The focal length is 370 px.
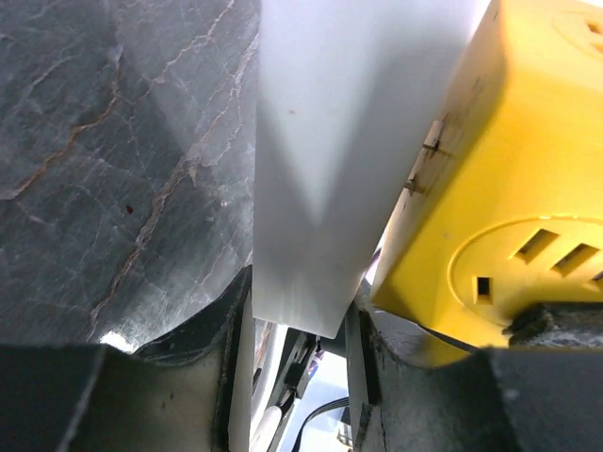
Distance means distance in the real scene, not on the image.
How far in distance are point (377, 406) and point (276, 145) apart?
58 mm

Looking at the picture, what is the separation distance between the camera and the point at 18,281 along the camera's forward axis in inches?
3.20

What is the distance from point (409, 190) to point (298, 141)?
27mm

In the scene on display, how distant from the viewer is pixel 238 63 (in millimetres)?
136

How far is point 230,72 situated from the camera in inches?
5.22

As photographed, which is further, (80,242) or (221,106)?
(221,106)

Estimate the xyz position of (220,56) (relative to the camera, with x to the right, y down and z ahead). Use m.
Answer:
(-0.030, -0.058, 0.126)

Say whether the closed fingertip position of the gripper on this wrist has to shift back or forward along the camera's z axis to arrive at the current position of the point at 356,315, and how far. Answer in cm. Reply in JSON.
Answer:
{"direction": "back", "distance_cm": 4.9}

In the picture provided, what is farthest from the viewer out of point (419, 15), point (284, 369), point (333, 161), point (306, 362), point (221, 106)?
point (306, 362)

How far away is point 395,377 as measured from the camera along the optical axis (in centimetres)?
5.9

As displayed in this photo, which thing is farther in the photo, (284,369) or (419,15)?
(284,369)

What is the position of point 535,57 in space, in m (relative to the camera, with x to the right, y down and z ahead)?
(0.030, -0.022, 0.047)

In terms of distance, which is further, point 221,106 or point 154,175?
point 221,106

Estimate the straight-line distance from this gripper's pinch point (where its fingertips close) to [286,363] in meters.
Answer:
0.137

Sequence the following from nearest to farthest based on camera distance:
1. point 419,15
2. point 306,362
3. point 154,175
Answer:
point 419,15 < point 154,175 < point 306,362

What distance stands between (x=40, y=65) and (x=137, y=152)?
32 mm

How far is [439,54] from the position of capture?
0.056m

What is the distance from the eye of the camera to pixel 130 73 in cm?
9.4

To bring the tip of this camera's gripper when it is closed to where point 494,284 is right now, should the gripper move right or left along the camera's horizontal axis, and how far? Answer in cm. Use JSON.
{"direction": "right", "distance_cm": 3.6}

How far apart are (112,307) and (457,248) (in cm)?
9.8

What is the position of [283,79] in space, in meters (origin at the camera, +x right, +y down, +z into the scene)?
(-0.004, -0.027, 0.066)

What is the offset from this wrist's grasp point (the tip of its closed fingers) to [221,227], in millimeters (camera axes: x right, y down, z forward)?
(-34, -19, 5)

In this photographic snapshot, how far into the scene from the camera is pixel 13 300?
81 mm

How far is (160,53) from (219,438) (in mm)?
98

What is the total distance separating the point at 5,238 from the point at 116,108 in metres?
0.040

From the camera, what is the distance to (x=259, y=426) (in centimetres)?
24.4

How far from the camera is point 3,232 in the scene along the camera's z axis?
76mm
